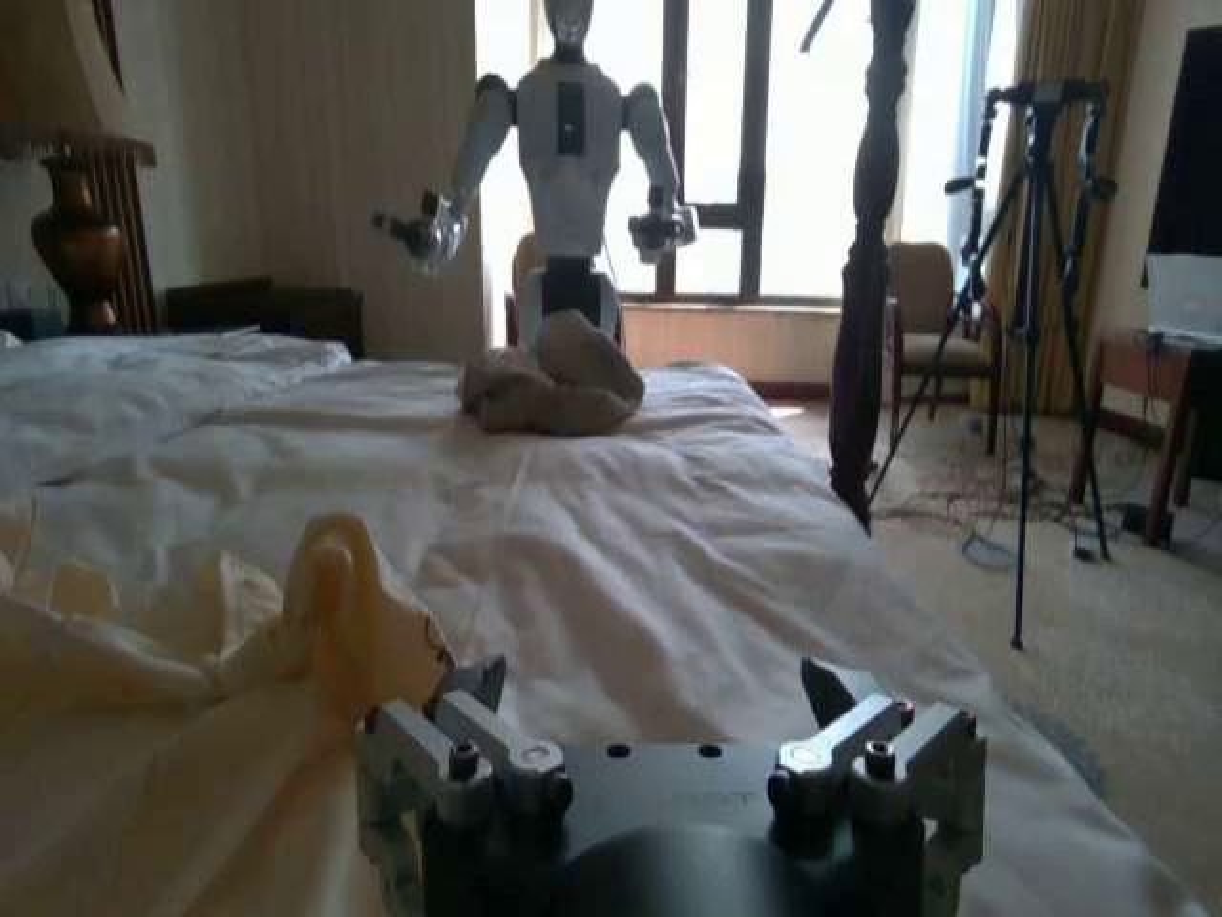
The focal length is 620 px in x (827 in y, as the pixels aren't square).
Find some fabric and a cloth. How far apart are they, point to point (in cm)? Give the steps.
Fabric: at (655, 568), depth ≈ 60.5 cm
Cloth: at (510, 381), depth ≈ 111.5 cm
Difference across the image ≈ 29.9 cm
Depth difference = 111.5 - 60.5 = 51.0 cm
Distance = sqrt(difference across the image^2 + depth difference^2) = sqrt(29.9^2 + 51.0^2) = 59.1 cm
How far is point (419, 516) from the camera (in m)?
0.722
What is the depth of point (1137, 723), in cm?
139.7
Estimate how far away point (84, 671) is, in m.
0.425
